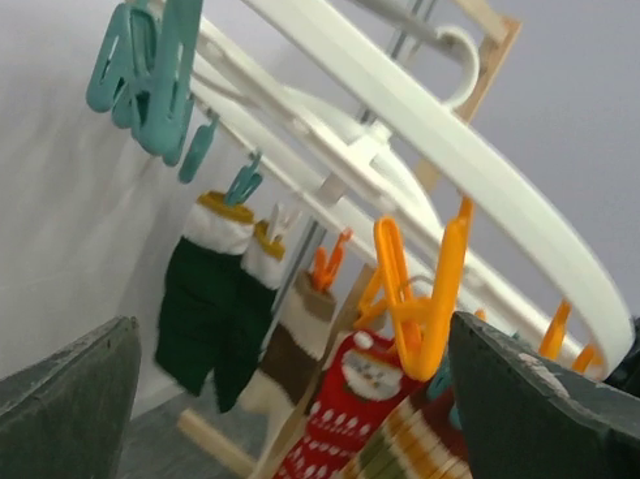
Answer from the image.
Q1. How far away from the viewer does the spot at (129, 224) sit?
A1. Around 57.6 centimeters

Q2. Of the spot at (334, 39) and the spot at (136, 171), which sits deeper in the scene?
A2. The spot at (136, 171)

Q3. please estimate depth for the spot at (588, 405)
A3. Around 8.6 centimeters

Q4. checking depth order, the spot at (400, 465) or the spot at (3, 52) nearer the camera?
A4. The spot at (3, 52)

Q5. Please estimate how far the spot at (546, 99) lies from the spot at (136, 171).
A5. Around 55.5 centimeters

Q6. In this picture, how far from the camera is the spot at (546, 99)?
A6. Around 78.2 centimeters

